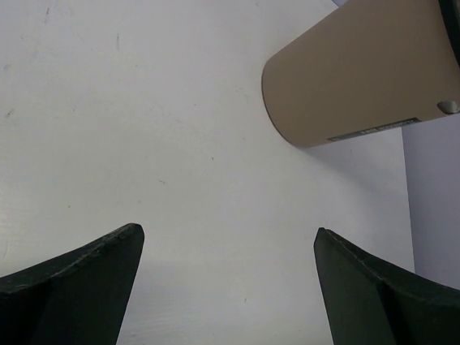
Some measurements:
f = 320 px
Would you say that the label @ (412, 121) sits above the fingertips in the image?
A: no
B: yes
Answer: B
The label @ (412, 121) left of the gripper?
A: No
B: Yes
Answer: A
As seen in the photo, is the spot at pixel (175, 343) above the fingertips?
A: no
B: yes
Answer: A
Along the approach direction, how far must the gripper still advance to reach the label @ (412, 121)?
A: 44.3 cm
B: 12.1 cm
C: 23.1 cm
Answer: C
